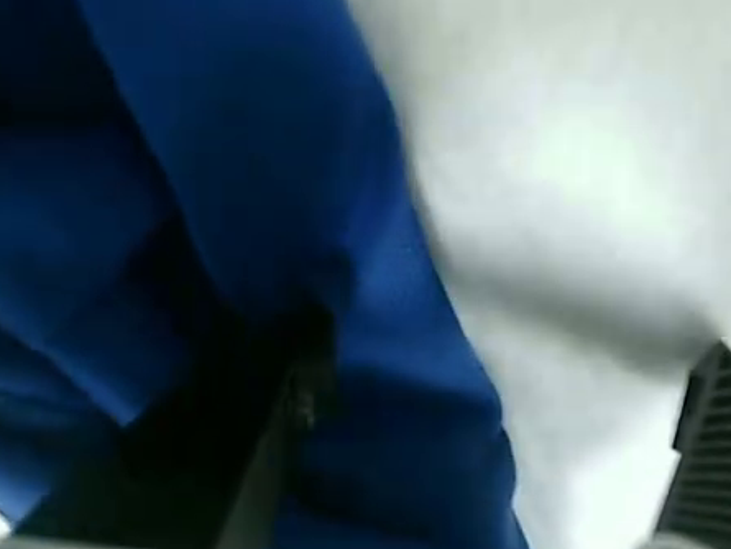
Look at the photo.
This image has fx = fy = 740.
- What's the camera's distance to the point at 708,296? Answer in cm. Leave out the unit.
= 11.7
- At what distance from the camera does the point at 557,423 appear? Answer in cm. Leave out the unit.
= 13.9
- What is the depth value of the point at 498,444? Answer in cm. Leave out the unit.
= 13.9
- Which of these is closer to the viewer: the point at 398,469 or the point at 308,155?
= point at 308,155
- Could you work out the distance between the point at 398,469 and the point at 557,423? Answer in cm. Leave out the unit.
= 3.0
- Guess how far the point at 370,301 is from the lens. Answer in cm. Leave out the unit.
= 12.2
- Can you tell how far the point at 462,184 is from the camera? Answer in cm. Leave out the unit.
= 11.3
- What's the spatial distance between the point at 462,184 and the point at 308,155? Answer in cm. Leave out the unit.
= 2.4
